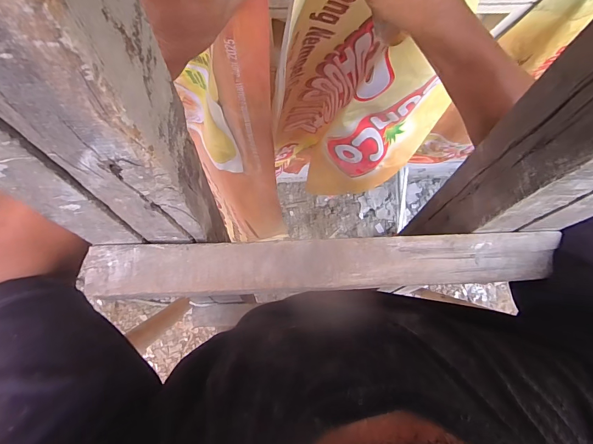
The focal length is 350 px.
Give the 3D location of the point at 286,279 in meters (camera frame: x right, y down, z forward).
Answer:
(-0.008, 0.045, 0.273)

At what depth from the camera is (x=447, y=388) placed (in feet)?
0.680

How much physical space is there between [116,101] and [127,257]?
0.177 metres

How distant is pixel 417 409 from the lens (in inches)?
7.84

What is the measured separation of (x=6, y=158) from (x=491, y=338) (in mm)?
312

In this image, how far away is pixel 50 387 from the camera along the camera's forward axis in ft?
0.712

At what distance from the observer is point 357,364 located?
0.762 feet

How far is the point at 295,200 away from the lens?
7.643ft

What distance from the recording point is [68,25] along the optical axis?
9.7cm

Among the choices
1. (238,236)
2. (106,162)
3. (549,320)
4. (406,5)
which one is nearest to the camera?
(106,162)

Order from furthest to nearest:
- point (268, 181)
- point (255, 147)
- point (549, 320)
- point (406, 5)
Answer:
point (268, 181), point (255, 147), point (549, 320), point (406, 5)

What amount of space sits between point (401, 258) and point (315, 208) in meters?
2.070

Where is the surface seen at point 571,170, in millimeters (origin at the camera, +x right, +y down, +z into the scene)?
(150, -28, 192)

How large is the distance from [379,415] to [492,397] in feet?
0.219

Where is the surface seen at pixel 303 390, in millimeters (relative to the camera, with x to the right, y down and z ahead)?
(5, 108, 222)

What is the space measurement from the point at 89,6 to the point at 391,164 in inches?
21.35

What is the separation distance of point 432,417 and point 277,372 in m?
0.104

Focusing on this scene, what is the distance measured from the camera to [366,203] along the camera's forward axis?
2322 mm

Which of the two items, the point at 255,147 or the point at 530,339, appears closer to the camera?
the point at 530,339

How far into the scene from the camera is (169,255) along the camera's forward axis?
10.87 inches

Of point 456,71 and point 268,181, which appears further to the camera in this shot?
point 268,181

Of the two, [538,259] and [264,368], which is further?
[538,259]

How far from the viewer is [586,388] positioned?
20.2cm
